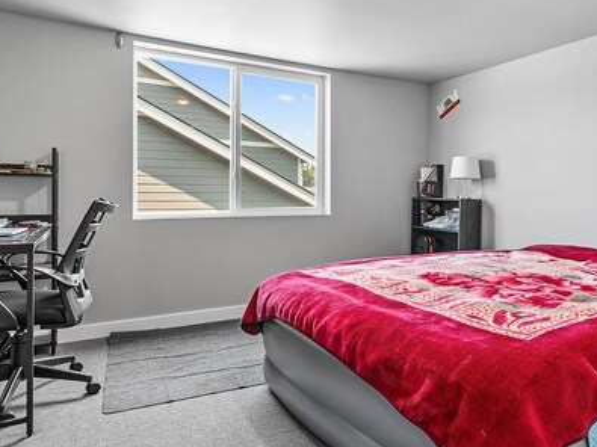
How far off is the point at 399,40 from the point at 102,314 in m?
3.19

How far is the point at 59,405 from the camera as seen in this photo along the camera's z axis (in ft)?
9.15

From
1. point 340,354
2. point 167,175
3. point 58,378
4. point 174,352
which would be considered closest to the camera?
point 340,354

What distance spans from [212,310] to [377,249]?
1.81 m

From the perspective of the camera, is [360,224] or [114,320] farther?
[360,224]

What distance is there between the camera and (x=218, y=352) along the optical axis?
3.56 metres

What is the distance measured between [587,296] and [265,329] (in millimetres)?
1647

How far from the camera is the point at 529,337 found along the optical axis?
1.51 m

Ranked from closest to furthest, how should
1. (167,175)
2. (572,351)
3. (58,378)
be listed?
(572,351), (58,378), (167,175)

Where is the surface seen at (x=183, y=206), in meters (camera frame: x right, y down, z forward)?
(-1.00, -0.16, 4.49)

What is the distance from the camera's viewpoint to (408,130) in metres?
5.22

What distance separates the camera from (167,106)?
4437mm

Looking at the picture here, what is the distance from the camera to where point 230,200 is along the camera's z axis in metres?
4.59

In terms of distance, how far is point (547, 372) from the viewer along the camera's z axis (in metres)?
1.34

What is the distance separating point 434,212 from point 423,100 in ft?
4.21

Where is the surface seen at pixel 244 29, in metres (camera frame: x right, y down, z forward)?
(-0.41, -1.49, 3.71)

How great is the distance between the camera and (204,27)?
3727 millimetres

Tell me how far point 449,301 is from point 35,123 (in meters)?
3.25

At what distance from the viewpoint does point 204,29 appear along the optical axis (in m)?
3.76

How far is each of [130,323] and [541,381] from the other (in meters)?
3.44

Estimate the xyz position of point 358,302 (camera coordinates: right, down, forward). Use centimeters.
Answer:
(27, 34, 210)

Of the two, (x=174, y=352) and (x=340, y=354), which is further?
(x=174, y=352)

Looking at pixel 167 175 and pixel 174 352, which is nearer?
pixel 174 352
